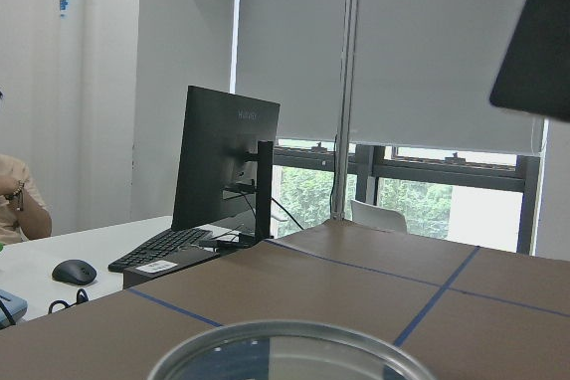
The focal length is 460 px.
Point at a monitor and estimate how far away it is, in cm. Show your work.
Pixel: (226, 162)
Edge pixels: (222, 218), (236, 95)
Size in pixels = √((236 − 222)² + (218 − 95)²) = 124 px
Physical size ≈ 31.2 cm
Distance from the camera = focal length × physical size ÷ size in pixels = 460 × 31.2 ÷ 124 = 115.7 cm
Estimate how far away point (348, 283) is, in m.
0.82
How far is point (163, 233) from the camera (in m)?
1.44
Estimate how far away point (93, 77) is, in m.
2.44
